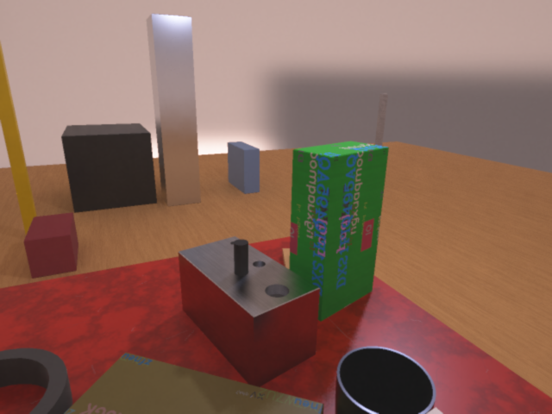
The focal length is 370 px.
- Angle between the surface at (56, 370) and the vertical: 90 degrees
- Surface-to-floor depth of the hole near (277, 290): 0.9 centimetres
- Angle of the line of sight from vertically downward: 71 degrees
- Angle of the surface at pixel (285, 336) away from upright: 0 degrees
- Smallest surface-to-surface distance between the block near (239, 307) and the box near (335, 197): 3.2 centimetres
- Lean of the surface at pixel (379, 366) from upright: 1 degree
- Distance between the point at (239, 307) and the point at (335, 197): 12.4 centimetres
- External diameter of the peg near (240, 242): 1.2 centimetres
